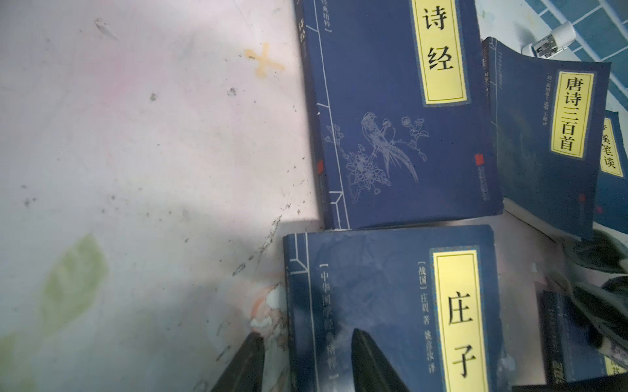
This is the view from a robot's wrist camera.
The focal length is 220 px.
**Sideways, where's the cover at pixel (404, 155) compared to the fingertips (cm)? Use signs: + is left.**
-6

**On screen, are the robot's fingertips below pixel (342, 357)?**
no

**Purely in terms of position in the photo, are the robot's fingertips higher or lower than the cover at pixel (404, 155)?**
lower

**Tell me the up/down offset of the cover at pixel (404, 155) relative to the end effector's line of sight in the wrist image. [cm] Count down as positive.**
-5

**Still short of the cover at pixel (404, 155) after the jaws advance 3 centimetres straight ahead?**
yes

